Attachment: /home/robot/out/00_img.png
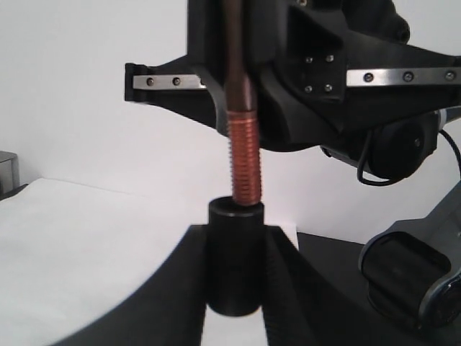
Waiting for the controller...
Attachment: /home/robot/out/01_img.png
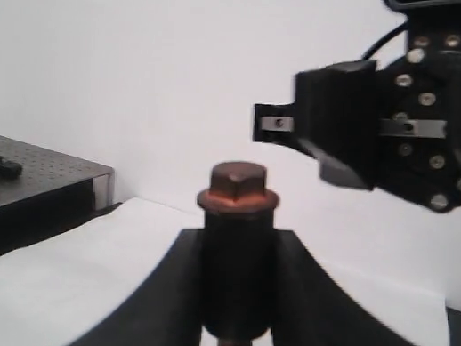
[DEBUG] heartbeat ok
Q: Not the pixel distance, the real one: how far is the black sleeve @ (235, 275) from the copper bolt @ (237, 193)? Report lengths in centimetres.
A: 1.9 cm
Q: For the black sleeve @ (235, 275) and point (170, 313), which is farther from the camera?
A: the black sleeve @ (235, 275)
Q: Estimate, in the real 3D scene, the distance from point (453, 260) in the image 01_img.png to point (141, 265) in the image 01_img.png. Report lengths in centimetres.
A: 43.1 cm
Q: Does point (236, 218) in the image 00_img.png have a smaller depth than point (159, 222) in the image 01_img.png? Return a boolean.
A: true
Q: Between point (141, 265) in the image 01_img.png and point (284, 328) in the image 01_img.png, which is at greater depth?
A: point (141, 265) in the image 01_img.png
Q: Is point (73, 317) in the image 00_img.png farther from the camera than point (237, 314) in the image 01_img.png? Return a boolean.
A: true
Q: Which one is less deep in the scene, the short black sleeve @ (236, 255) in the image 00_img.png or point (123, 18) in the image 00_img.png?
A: the short black sleeve @ (236, 255) in the image 00_img.png
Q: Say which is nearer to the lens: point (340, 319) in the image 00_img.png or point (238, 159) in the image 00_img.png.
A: point (340, 319) in the image 00_img.png
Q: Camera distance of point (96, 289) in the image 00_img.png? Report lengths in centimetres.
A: 49.5 cm
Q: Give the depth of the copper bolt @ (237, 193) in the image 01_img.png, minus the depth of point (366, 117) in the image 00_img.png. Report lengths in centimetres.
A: -5.3 cm
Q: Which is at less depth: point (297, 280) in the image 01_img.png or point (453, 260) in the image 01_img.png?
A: point (297, 280) in the image 01_img.png
